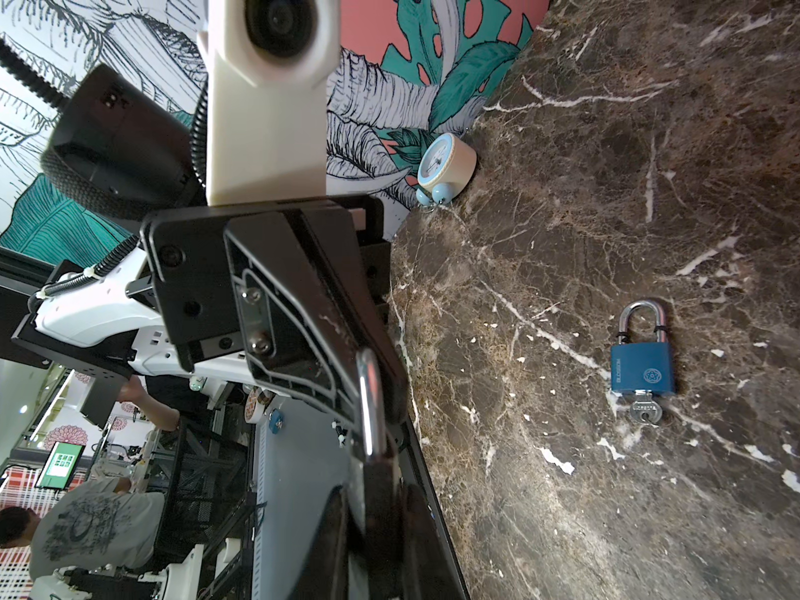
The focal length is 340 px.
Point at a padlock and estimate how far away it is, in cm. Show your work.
Location: (642, 371)
Opposite edges: (641, 300), (643, 393)
Apparent span = √((643 - 641)² + (393 - 300)²) = 93 px
True span ≈ 7.2 cm
Distance from the camera = focal length × true span / apparent span = 340 × 7.2 / 93 = 26.3 cm
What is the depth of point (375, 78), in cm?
55.6
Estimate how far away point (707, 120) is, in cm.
28.2
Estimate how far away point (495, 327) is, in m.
0.388
